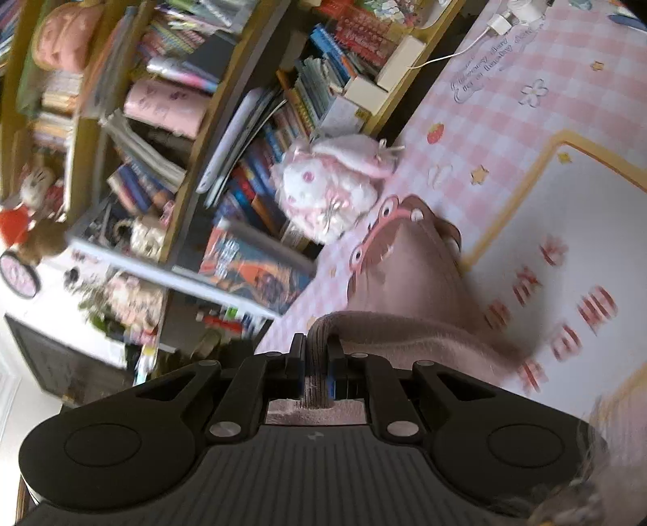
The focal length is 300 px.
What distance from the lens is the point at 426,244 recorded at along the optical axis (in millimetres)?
311

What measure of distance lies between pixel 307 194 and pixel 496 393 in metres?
0.468

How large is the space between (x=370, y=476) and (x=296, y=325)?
0.599 metres

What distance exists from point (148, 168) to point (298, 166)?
11.35 inches

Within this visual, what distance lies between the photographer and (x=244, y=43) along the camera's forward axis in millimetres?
388

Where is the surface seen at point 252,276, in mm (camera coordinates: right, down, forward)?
(-136, 16, 662)

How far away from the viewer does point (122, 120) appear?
0.429 metres

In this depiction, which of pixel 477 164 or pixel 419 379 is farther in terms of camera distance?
pixel 477 164

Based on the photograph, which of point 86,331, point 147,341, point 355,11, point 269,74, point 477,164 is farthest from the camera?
point 86,331

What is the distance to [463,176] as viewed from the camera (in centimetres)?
31.4

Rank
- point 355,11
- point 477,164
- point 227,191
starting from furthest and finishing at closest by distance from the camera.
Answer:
point 227,191 > point 355,11 > point 477,164

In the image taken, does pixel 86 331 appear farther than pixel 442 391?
Yes

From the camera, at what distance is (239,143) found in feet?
1.731

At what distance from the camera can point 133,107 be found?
1.382 ft

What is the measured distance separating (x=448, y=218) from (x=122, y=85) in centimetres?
63.6

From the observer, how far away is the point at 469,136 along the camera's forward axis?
31.8 cm

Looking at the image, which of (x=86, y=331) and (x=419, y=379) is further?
(x=86, y=331)

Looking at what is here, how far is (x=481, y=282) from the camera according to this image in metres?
0.252

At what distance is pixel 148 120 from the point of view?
44.8 cm

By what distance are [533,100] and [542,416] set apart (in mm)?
337

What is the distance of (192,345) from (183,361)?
0.176m

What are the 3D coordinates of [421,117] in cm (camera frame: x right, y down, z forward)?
(18.0, -25.4, 43.6)

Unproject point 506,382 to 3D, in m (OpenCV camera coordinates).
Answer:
(0.151, 0.089, 0.189)
